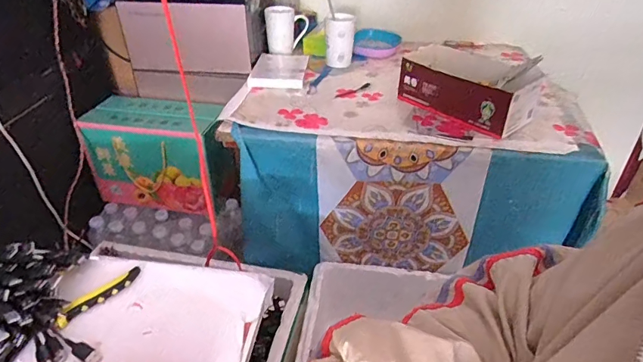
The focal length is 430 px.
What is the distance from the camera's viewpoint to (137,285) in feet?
1.75

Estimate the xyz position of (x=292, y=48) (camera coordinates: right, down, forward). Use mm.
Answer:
(-77, -352, 1138)

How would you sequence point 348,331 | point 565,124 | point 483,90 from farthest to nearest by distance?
point 565,124
point 483,90
point 348,331

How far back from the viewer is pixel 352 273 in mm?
940

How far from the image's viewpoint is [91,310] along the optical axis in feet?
1.65

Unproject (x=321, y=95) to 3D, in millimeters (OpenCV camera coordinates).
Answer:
(1, -191, 956)

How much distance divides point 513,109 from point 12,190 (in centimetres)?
97.4

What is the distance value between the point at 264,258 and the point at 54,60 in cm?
62.4

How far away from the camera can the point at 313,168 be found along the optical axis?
84.7 centimetres

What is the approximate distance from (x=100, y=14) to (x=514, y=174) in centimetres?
100.5

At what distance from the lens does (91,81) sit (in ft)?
3.36

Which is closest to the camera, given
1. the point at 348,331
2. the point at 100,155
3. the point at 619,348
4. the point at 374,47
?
the point at 619,348

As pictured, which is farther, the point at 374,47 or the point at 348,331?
the point at 374,47

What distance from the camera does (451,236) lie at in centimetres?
89.6

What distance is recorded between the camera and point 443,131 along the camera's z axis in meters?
0.83

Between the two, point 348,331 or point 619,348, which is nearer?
point 619,348

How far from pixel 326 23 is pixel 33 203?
29.99 inches

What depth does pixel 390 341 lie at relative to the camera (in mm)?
301

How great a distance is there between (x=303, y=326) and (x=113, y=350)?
0.44 m

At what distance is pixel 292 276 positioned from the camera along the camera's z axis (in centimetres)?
94.1

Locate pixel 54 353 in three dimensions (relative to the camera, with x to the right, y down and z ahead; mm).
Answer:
(-285, 184, 458)

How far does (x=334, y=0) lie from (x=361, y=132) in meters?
0.69

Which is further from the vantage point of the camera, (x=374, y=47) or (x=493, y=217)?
(x=374, y=47)
